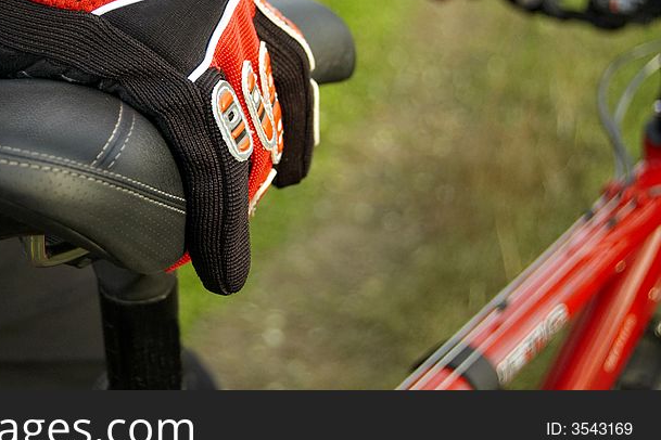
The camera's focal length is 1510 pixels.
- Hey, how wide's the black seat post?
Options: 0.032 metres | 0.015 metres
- 0.032 metres
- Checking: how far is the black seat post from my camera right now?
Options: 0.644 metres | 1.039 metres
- 0.644 metres
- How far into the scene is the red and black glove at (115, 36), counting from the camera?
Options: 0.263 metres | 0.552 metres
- 0.552 metres
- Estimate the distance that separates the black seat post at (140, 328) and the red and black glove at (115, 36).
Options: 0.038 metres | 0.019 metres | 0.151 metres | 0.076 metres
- 0.151 metres
